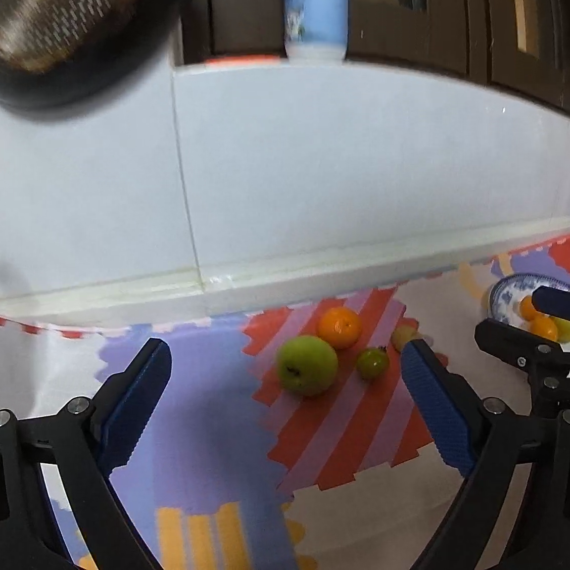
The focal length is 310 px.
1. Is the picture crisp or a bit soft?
The picture is a bit soft and blurry, without much fine detail.
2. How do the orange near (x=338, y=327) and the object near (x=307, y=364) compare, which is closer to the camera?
object near (x=307, y=364)
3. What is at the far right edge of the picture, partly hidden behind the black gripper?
It is a blue and white patterned plate with orange and green items on it.
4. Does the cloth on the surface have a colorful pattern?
Yes, it does.
